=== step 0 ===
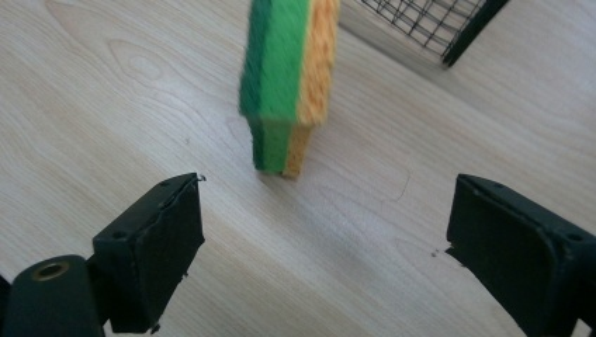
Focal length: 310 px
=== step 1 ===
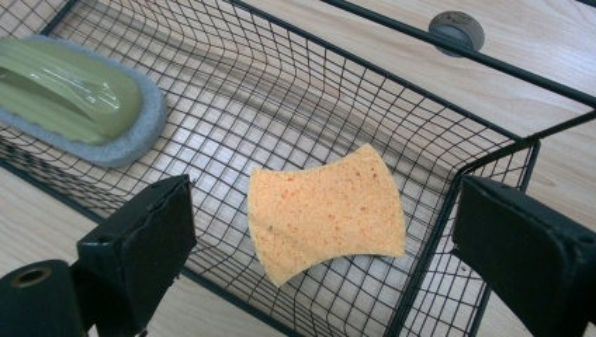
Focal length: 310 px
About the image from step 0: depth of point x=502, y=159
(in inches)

That's 7 in.

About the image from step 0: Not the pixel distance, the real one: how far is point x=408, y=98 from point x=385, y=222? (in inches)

Roughly 3 in in a straight line.

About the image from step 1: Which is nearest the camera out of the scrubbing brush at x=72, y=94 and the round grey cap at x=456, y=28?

The scrubbing brush is in front.

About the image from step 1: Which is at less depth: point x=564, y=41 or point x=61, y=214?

Point x=61, y=214 is in front.

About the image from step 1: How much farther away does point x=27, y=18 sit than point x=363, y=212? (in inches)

Point x=27, y=18 is farther by 3 in.

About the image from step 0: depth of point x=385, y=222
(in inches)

7 in from the camera.

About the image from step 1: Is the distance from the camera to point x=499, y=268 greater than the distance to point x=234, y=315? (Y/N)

N.

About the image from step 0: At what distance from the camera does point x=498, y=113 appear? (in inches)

It's about 7 in away.

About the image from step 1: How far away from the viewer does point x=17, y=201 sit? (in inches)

It's roughly 9 in from the lens.

